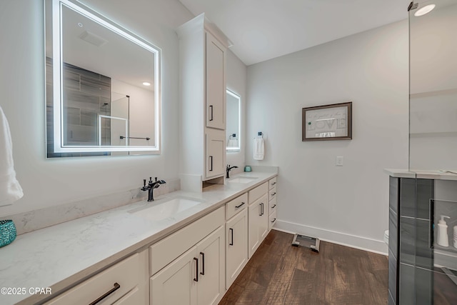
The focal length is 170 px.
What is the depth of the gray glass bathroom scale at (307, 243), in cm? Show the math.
Opposite edges: (292, 238), (319, 246)
Physical size ≈ 37.4 cm
Size in the image = √((319 − 292)² + (246 − 238)²) = 28 px
Depth = focal length × physical size / size in the image = 170 × 37.4 / 28 = 227.1 cm
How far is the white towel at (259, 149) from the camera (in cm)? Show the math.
Opposite edges: (259, 136), (259, 160)
Physical size ≈ 39.5 cm
Size in the image = 160 − 136 = 24 px
Depth = focal length × physical size / size in the image = 170 × 39.5 / 24 = 279.8 cm
